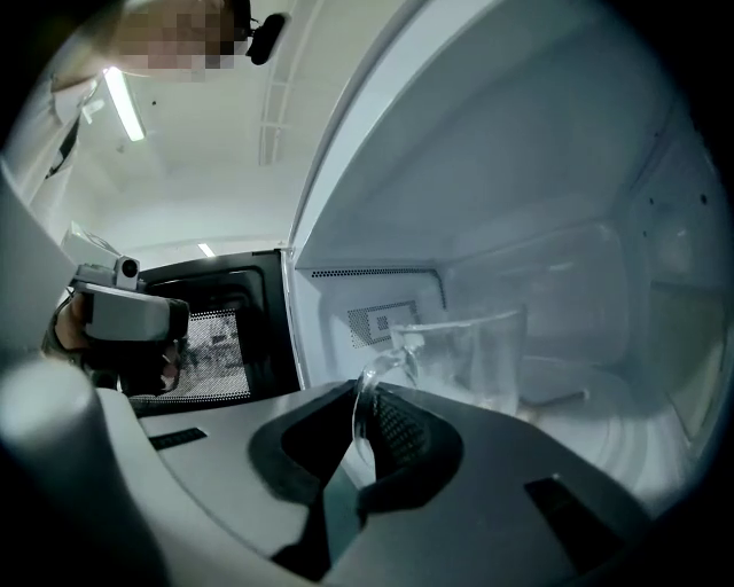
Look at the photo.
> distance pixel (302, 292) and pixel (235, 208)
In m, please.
approximately 2.777 m
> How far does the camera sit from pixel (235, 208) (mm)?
approximately 1955 mm
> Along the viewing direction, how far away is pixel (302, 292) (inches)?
approximately 7.3 in
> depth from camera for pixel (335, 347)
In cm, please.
approximately 20.3 cm
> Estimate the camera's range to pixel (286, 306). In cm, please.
approximately 18.4 cm
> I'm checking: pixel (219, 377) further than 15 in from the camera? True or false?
false
